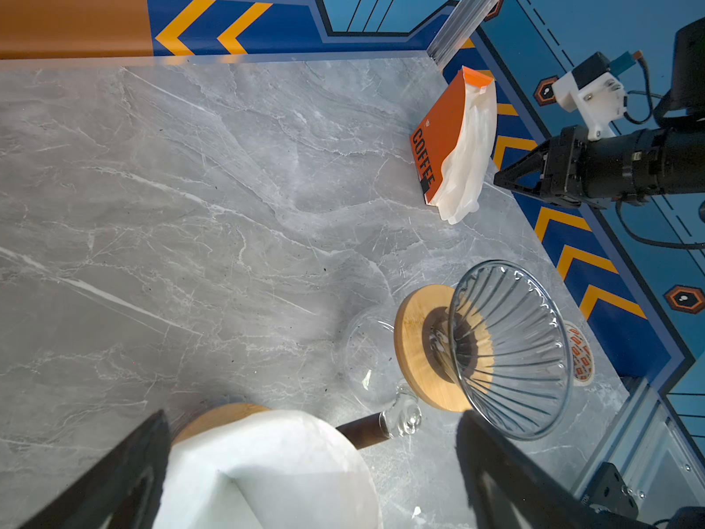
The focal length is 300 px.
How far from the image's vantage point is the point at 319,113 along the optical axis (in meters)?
0.45

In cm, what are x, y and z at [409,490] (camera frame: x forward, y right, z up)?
(34.2, 5.9, -23.3)

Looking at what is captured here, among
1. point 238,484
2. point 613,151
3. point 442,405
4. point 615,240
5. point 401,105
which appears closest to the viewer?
point 238,484

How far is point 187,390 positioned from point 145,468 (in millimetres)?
225

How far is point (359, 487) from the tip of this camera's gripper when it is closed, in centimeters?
7.4

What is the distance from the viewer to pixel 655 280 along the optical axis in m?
0.57

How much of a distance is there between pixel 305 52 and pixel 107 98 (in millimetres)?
325

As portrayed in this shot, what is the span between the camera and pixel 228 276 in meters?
0.31

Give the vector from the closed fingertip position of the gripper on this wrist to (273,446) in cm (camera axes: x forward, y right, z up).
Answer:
(6.3, -3.0, -4.2)

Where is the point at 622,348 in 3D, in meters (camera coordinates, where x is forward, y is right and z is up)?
(0.640, 0.507, -0.148)

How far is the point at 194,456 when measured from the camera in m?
0.12

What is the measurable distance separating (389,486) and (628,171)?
377 millimetres

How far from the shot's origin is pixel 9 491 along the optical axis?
0.626ft

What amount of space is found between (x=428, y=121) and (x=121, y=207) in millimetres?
443

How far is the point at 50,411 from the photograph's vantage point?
0.21 metres

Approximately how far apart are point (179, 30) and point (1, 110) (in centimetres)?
22.2

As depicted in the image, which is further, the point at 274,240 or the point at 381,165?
the point at 381,165

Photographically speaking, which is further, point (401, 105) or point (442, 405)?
point (401, 105)

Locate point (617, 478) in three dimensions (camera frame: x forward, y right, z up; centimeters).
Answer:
(49.8, 38.4, -29.4)

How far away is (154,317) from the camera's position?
268mm

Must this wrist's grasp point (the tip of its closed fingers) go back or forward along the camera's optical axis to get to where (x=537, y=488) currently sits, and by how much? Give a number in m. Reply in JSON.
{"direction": "back", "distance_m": 0.023}

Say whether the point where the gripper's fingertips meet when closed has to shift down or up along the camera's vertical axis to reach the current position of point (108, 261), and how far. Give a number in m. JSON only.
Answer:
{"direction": "up", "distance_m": 0.052}

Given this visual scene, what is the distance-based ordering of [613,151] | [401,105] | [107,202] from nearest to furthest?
[107,202]
[613,151]
[401,105]

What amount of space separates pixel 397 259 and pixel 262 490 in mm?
315

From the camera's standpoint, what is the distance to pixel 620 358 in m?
0.65

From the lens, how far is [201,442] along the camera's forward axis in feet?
0.38

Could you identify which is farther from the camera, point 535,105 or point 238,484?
point 535,105
